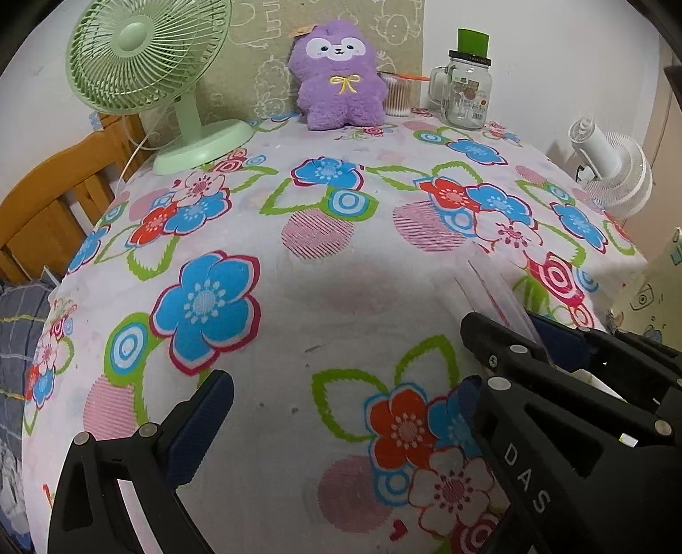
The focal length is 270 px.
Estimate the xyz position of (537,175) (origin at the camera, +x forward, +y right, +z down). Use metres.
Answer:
(0.283, 0.265, -0.143)

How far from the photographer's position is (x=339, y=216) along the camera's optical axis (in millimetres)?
213

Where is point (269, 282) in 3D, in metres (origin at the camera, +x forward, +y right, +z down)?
(0.171, -0.046, 0.003)

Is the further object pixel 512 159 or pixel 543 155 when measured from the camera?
pixel 543 155

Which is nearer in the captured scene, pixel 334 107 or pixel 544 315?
pixel 544 315

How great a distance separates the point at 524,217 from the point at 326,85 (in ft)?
1.011

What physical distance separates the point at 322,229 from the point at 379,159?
0.448ft

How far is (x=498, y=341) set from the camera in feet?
0.313

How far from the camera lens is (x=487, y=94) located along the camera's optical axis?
1.088 ft

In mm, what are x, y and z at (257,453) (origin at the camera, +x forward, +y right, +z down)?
(104, -39, 81)

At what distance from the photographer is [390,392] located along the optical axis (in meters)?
0.122

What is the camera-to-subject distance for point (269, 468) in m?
0.099

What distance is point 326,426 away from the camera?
4.44 inches

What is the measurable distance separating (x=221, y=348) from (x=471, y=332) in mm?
132

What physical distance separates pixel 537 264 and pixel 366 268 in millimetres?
137

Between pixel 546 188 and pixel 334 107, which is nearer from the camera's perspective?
pixel 546 188

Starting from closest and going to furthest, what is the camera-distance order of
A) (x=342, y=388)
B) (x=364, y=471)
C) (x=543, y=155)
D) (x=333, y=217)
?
(x=364, y=471), (x=342, y=388), (x=333, y=217), (x=543, y=155)

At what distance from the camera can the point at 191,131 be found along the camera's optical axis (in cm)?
32.6

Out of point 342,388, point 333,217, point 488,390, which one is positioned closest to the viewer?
point 488,390

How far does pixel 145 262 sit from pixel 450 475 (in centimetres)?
26.1

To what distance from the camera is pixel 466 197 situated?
0.232 meters

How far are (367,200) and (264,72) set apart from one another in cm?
37.9

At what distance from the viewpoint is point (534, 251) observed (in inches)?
7.24
